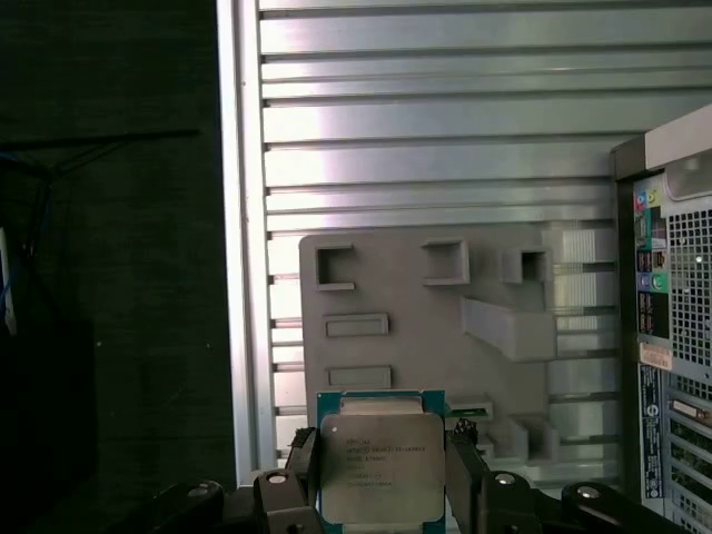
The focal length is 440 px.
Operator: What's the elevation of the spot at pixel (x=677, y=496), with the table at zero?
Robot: It's 0.027 metres up.
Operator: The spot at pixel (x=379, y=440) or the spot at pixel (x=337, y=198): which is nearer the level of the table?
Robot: The spot at pixel (x=337, y=198) is lower.
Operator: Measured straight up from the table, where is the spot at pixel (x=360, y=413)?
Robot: It's 0.245 metres up.
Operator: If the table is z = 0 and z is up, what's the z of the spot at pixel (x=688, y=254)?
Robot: Its height is 0.075 metres.
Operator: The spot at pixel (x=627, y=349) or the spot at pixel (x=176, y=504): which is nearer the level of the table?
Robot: The spot at pixel (x=627, y=349) is lower.
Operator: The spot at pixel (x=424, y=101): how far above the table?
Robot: Its height is 0.000 metres.
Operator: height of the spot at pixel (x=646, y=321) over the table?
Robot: It's 0.027 metres up.
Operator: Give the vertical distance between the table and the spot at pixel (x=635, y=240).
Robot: It's 0.018 metres up.
